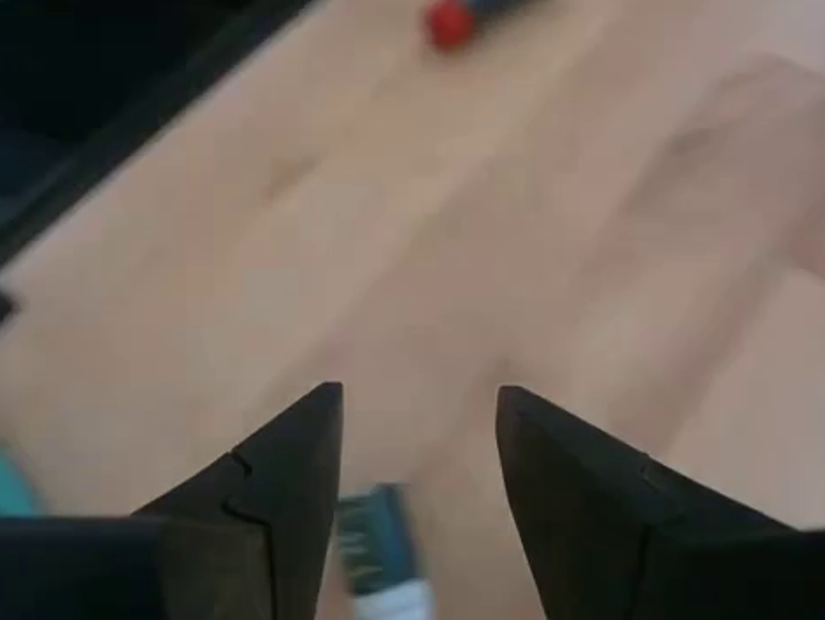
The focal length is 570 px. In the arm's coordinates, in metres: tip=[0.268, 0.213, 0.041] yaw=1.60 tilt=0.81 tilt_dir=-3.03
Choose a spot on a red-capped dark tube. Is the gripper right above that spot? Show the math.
Red-capped dark tube: at (446, 20)
Where the gripper would land: (432, 458)
Gap right in the image ≈ 0.010 m
Gap up in the image ≈ 0.154 m
Image right, in the arm's axes = (cos(yaw), sin(yaw)) = (cos(1.60), sin(1.60)) = (-0.029, 1.000)
Image up, in the arm's axes = (-sin(yaw), cos(yaw)) = (-1.000, -0.029)
Move = gap right * image right + gap up * image up = 0.010 * (-0.029, 1.000) + 0.154 * (-1.000, -0.029) = (-0.154, 0.006) m
Goal = tip + move = (0.268, 0.213) + (-0.154, 0.006) = (0.114, 0.219) m
Length of the move = sqrt((-0.154)^2 + 0.006^2) = 0.154 m
Lined up (within 0.02 m)? 0.154 >= 0.02, so no
